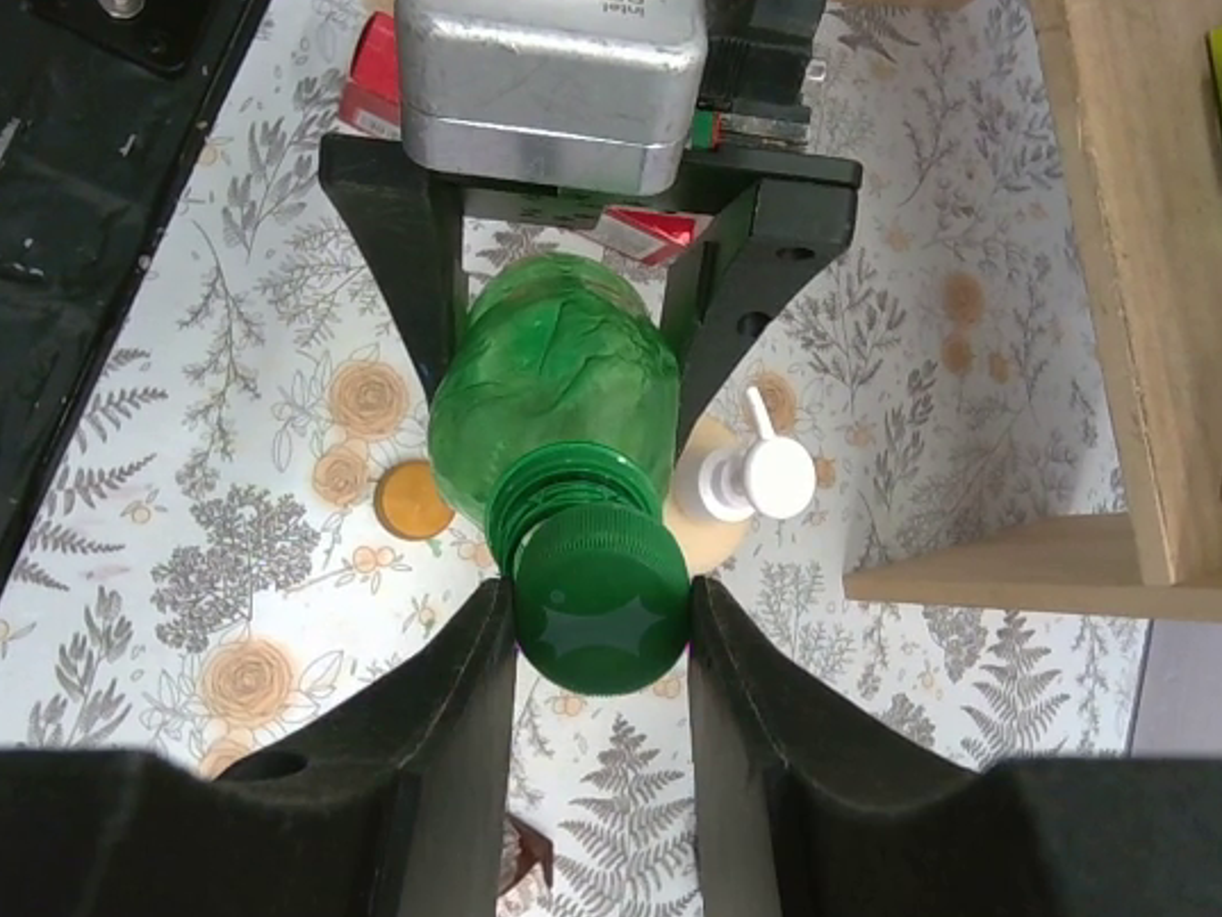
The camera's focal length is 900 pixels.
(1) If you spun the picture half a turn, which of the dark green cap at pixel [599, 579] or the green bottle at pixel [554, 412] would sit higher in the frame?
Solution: The dark green cap.
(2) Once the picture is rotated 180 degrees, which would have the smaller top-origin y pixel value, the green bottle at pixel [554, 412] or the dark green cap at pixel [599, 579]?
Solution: The dark green cap.
